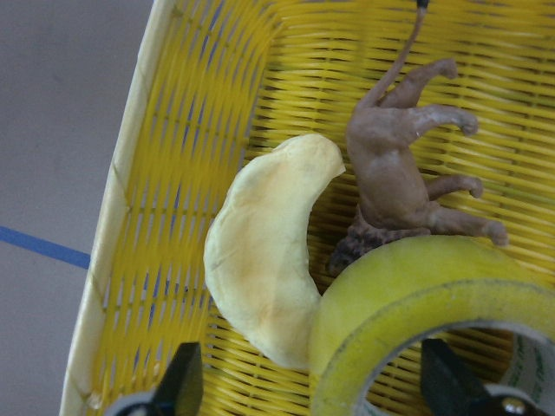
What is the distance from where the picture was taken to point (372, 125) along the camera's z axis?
0.17 meters

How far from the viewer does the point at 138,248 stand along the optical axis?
0.626ft

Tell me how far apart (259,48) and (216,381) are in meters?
0.18

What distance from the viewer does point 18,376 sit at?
0.28 m

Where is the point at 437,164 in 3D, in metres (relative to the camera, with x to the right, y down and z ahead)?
(0.078, -0.022, 0.198)

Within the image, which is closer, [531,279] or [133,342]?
[531,279]

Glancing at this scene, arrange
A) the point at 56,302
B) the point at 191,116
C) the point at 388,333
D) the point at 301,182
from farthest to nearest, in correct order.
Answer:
the point at 56,302
the point at 191,116
the point at 301,182
the point at 388,333

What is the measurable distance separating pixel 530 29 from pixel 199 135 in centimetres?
16.4

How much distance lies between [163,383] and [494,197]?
0.536 feet

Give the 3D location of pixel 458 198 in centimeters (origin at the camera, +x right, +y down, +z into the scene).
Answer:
(8.7, -0.5, 19.4)

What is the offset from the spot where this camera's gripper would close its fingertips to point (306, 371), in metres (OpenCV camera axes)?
(0.002, 0.027, 0.050)

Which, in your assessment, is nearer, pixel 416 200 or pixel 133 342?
pixel 416 200

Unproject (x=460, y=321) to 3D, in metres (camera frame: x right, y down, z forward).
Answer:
(0.057, 0.035, 0.126)

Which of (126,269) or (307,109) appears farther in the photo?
(307,109)

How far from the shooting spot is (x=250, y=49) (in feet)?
0.70

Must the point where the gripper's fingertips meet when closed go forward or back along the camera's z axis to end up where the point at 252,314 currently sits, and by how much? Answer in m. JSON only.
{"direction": "forward", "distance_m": 0.021}

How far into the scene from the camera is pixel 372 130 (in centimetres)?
17.3

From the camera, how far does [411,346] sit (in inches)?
5.49

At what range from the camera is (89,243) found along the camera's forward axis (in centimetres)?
26.2

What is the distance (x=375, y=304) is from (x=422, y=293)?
0.02 meters

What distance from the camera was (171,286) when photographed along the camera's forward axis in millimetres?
207

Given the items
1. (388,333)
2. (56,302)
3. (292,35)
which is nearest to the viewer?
(388,333)

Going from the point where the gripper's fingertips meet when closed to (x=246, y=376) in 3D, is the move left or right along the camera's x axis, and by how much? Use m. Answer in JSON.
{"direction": "left", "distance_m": 0.030}

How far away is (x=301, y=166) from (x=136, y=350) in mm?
120

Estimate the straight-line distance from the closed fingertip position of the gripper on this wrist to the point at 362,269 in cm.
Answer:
4.0

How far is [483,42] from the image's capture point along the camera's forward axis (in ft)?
0.63

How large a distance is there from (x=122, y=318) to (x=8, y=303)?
0.476 ft
